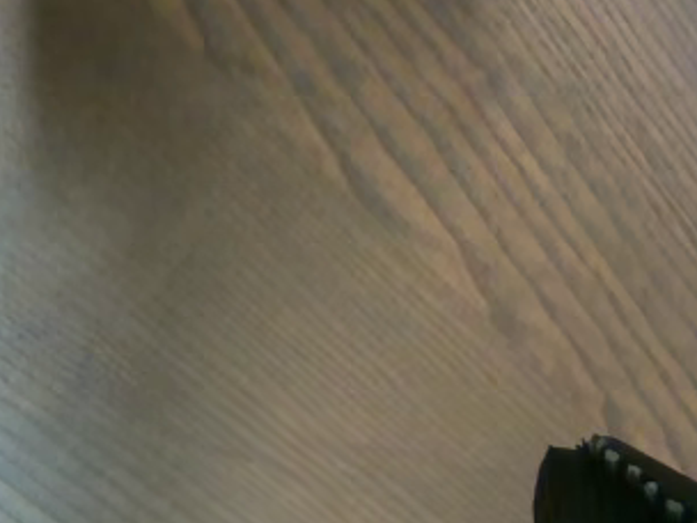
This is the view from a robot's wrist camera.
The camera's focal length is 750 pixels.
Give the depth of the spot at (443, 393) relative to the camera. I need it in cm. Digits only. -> 32.0
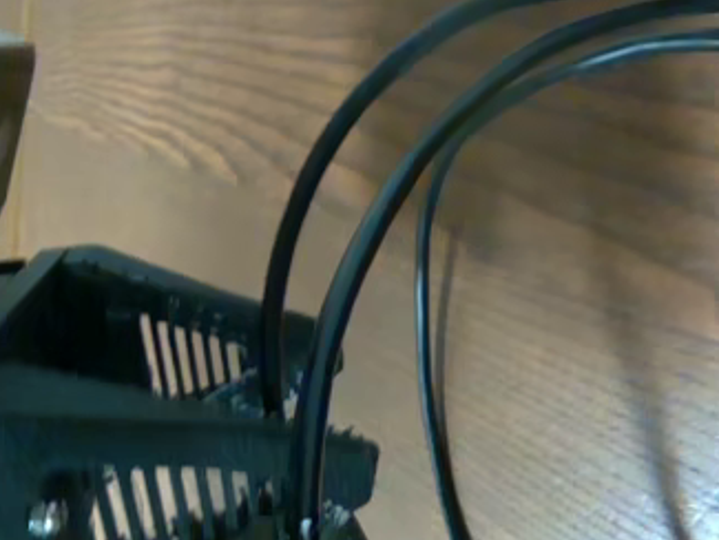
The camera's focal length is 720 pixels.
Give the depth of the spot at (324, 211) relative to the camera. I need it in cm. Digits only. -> 30.1
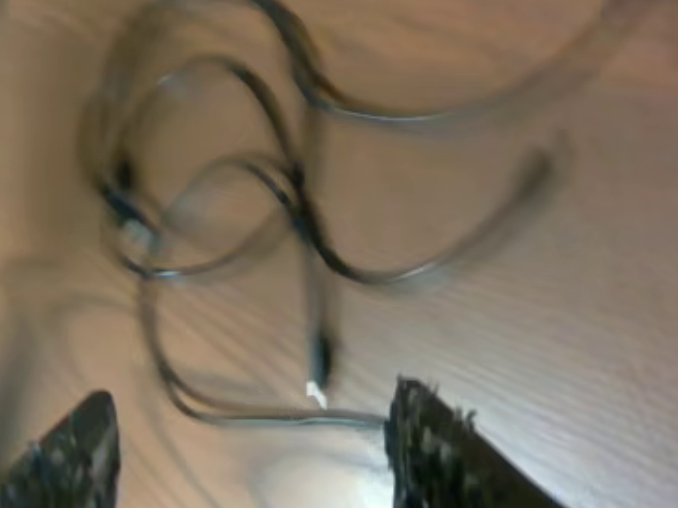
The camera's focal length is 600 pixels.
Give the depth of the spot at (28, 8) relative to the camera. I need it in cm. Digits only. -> 50.5
